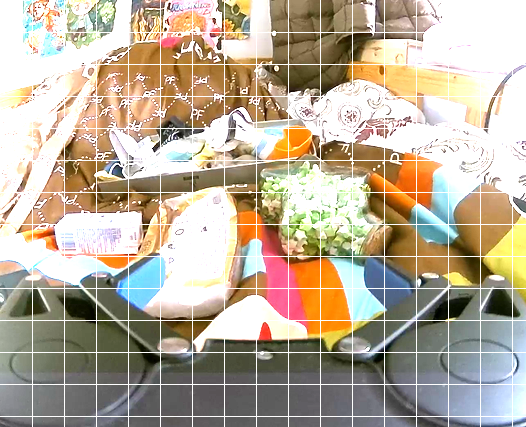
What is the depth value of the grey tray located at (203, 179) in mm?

539 millimeters

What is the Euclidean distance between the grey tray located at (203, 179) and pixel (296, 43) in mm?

878 millimeters

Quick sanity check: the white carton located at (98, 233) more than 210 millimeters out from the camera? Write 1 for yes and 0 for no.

1

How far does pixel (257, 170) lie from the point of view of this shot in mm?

535 millimeters

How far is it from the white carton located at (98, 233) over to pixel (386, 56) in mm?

1008 millimeters

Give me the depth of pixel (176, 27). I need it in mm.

1190 millimeters

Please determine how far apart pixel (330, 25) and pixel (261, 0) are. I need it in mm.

427 millimeters

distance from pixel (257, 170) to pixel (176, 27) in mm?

1089 millimeters

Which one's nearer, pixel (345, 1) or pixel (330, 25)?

Pixel (345, 1)

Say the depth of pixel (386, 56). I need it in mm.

897 millimeters

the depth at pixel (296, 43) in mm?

1104 millimeters

